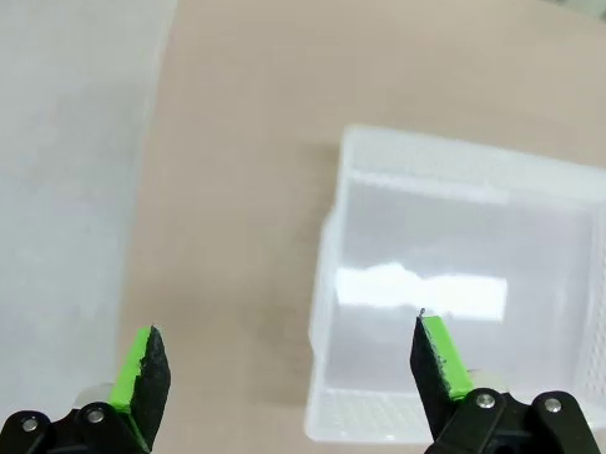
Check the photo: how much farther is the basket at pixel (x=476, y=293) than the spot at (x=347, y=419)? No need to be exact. The extra depth of the basket at pixel (x=476, y=293) over the spot at (x=347, y=419) is 0.06 m.
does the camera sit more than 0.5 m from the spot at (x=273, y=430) No.
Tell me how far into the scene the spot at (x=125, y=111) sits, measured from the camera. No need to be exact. The spot at (x=125, y=111) has a depth from the camera of 1.15 m.
